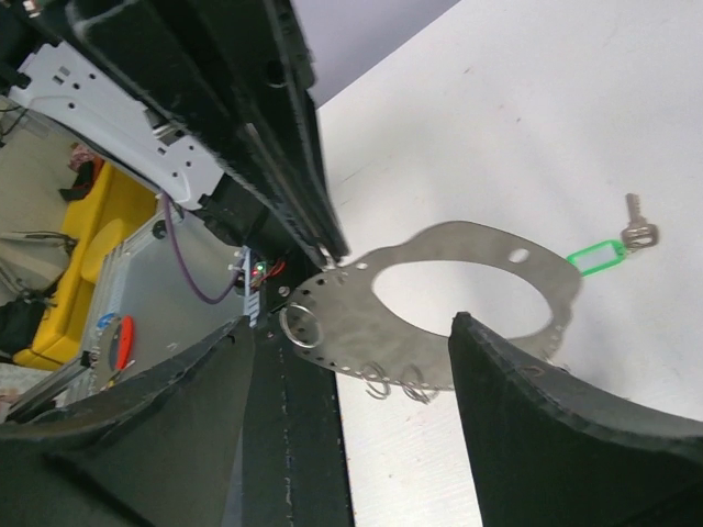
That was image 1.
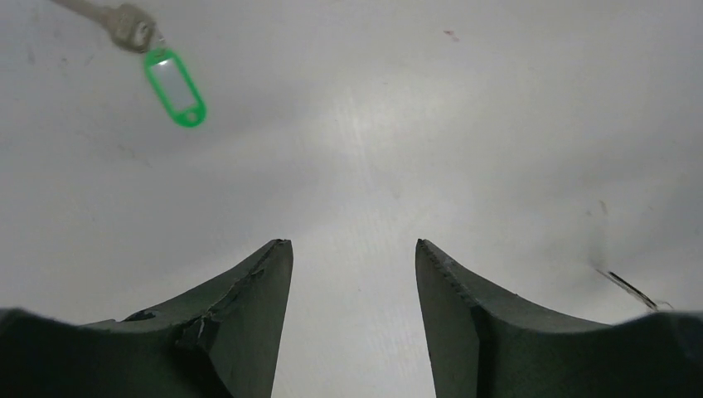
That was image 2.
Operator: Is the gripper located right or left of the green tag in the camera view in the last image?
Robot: right
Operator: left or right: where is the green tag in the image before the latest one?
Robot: right
